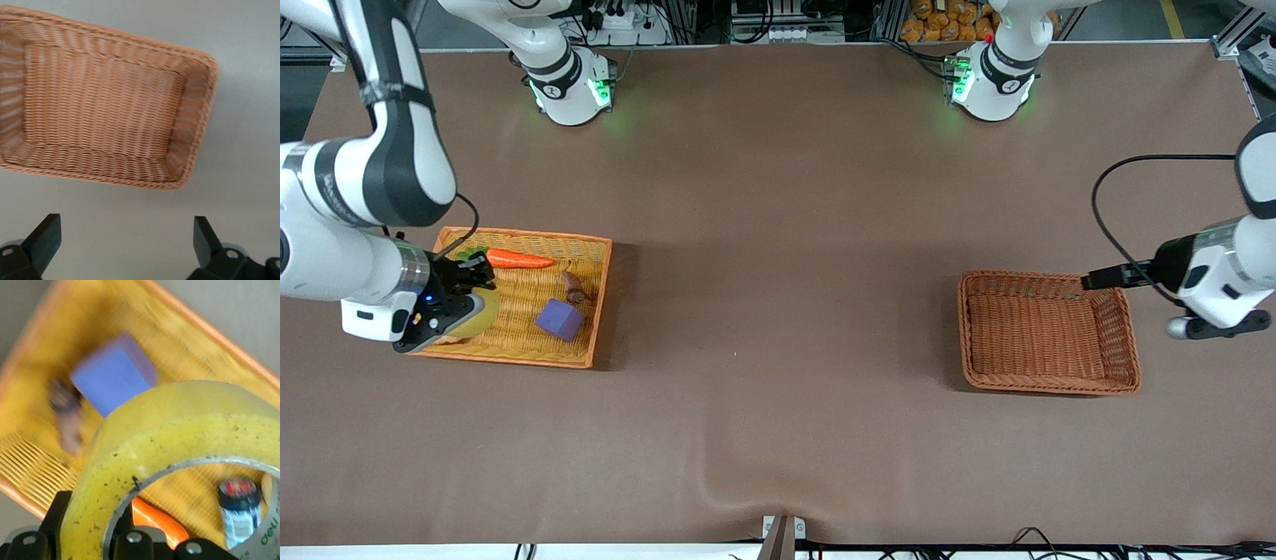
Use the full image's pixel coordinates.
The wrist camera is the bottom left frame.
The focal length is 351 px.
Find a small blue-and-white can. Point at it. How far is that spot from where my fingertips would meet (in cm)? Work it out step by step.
Where the fingertips would meet: pixel (92, 509), depth ≈ 16.4 cm
Small blue-and-white can: pixel (238, 512), depth ≈ 39.1 cm
Forward = object depth - fingertip depth = 39.1 - 16.4 = 22.7 cm
Right of the fingertips ≈ 14.8 cm
Down from the fingertips ≈ 8.7 cm
Total distance = sqrt(forward^2 + right^2 + down^2) = sqrt(22.7^2 + 14.8^2 + 8.7^2) = 28.5 cm
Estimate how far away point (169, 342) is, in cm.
38.5
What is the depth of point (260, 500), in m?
0.398
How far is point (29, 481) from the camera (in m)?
0.412
